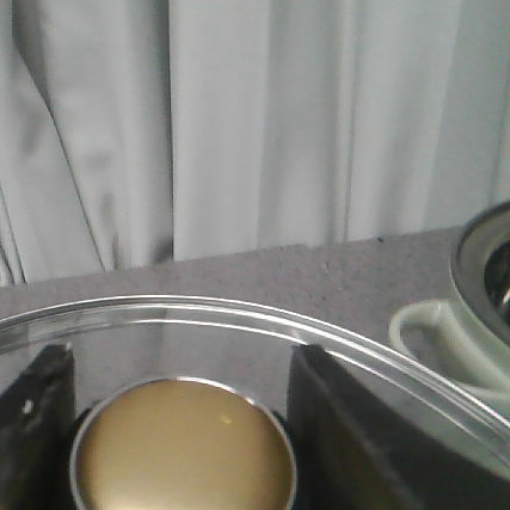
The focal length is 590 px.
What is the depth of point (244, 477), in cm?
9.5
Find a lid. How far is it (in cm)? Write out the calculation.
Pixel: (182, 469)
Endpoints: (71, 467), (295, 467)
Size in the image = 295 - 71 = 224 px
True size ≈ 3.7 cm
Depth = focal length × true size / size in the image = 590 × 3.7 / 224 = 9.7 cm
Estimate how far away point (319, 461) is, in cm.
9.4
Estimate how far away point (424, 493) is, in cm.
6.7
